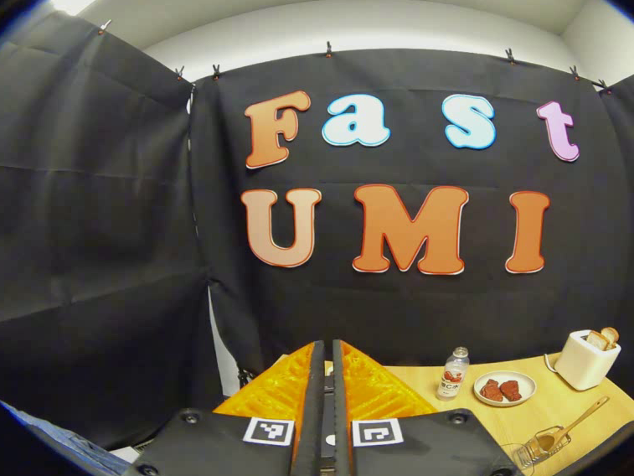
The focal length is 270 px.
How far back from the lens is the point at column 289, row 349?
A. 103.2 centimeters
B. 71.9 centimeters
A
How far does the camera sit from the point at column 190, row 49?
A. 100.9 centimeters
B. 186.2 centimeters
A
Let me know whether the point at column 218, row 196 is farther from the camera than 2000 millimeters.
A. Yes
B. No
B
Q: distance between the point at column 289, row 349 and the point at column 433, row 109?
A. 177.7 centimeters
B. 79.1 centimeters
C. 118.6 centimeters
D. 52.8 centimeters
C
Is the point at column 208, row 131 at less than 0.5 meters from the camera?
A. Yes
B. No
B
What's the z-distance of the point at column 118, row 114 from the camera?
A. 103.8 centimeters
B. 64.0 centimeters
B
